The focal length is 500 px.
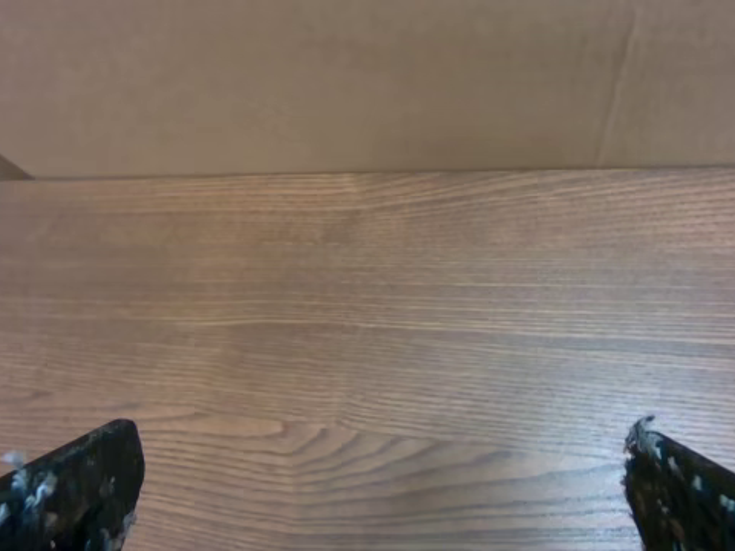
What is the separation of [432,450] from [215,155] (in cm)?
37.3

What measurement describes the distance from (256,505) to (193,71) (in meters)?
0.366

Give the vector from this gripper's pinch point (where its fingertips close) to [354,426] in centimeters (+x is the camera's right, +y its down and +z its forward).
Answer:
(-1.4, 8.9, 31.2)

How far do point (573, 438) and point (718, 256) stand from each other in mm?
191

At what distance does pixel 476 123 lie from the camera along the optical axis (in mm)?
426

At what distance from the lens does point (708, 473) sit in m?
0.072

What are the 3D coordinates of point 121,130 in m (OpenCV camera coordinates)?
(-0.256, -0.151, 0.531)

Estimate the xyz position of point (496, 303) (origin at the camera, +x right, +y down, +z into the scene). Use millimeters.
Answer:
(110, 24, 419)

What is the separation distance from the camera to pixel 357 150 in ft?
1.607

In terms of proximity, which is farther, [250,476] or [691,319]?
[250,476]

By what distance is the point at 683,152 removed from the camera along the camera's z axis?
41.2cm

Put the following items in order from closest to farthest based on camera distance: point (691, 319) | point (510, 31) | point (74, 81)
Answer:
point (510, 31) → point (691, 319) → point (74, 81)

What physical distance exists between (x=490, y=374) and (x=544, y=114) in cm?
21.8

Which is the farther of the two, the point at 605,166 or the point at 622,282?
the point at 605,166

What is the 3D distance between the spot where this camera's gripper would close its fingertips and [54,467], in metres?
0.054

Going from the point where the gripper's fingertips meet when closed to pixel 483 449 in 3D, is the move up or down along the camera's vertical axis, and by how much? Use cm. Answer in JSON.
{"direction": "down", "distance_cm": 9.8}

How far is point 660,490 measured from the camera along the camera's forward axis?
82 mm

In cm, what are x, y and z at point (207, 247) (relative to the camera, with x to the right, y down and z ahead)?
(-16.7, -3.0, 53.0)

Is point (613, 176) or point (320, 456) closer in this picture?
point (320, 456)

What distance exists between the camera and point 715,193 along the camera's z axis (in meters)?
0.406

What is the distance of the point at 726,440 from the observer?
0.331 meters

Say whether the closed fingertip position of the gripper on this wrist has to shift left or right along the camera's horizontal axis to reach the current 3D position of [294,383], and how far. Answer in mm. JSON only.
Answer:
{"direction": "left", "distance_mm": 67}

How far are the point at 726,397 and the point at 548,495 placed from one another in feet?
0.479

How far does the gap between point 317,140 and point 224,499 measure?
0.331m

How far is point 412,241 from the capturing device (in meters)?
0.467

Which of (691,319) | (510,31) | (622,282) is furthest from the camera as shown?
(622,282)

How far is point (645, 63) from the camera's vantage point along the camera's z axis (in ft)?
1.128
